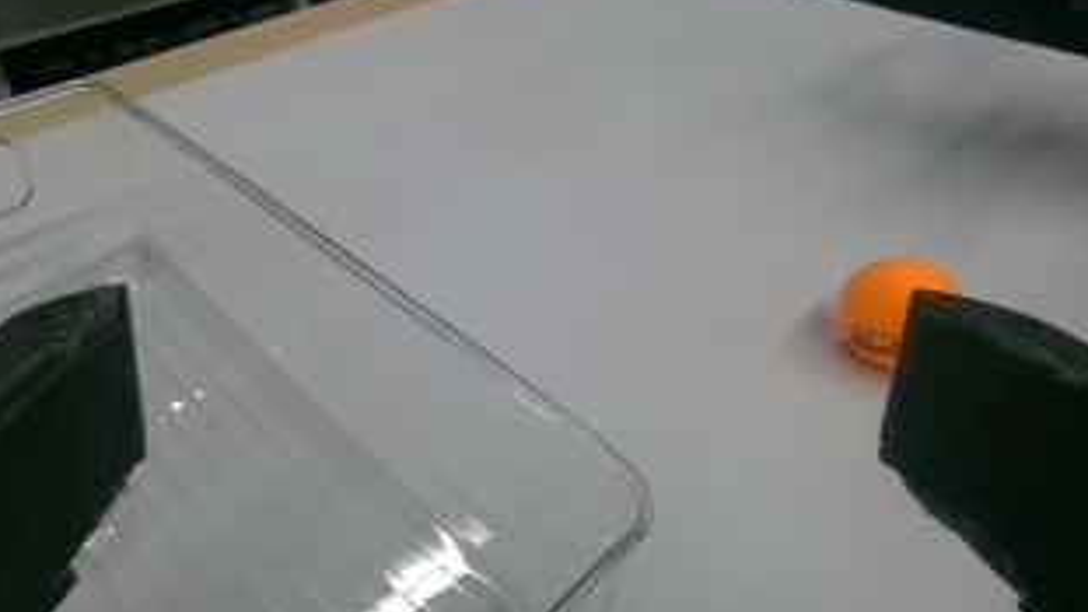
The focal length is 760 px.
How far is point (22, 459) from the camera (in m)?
0.064
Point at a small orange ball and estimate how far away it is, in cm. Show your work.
Position in the image: (879, 288)
Endpoints: (852, 345), (925, 260)
Size in the image = √((925 − 852)² + (345 − 260)²) = 112 px
Real size ≈ 3.9 cm
Depth = focal length × real size ÷ size in the image = 760 × 3.9 ÷ 112 = 26.5 cm
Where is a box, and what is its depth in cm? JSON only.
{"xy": [376, 526], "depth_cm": 23.0}
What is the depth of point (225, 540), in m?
0.224
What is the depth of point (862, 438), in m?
0.259
